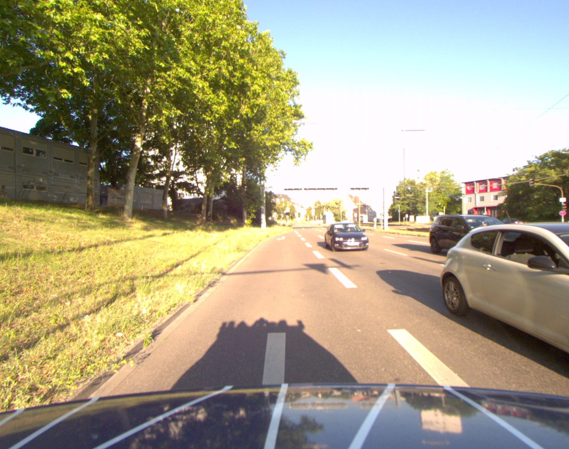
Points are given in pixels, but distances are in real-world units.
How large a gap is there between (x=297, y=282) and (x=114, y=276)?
4.90 m

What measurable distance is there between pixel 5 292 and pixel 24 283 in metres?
0.69

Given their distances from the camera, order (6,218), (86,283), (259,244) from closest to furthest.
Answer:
1. (86,283)
2. (6,218)
3. (259,244)

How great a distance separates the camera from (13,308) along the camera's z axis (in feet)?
17.1

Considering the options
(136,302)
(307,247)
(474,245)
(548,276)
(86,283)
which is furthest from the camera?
(307,247)

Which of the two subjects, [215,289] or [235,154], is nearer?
[215,289]

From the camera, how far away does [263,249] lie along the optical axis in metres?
18.8

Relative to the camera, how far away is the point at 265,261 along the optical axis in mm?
13381

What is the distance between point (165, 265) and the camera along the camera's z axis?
1105cm

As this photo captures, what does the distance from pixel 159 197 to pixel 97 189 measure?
9375 millimetres

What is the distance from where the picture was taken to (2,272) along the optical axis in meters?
6.59

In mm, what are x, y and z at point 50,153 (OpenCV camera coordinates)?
(-20375, -6140, 27593)

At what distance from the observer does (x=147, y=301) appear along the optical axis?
21.8ft

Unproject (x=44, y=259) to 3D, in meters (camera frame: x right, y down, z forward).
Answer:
(-6.31, 0.92, 8.30)

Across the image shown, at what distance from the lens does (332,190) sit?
42061 millimetres

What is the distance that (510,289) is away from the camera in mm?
3658

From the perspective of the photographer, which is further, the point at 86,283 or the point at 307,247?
the point at 307,247

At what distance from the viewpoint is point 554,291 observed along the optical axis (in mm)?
3096

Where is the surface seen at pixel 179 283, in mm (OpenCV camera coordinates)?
(-2721, 1515, 8143)

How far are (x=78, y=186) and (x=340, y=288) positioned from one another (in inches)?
1220

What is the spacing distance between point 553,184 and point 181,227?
5713 cm

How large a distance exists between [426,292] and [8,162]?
30.8 meters

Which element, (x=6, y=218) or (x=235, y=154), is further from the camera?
(x=235, y=154)
